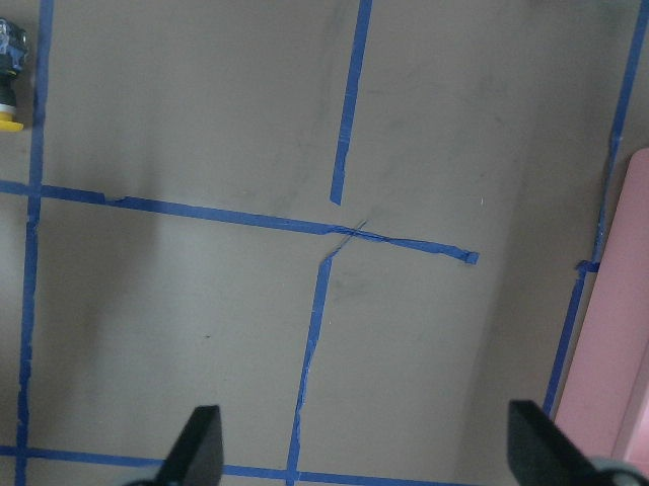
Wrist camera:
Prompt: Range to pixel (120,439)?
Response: ~430 millimetres.

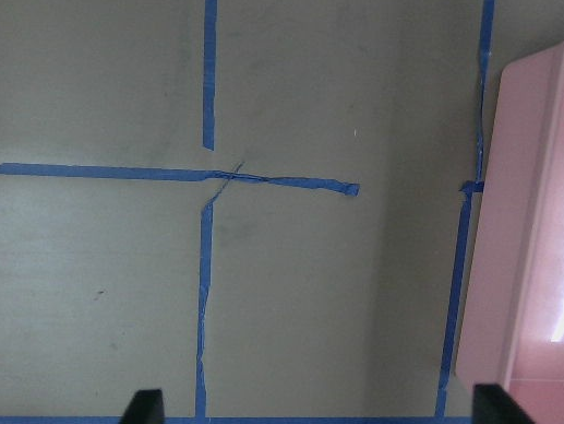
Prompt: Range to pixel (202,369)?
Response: ~481 millimetres.

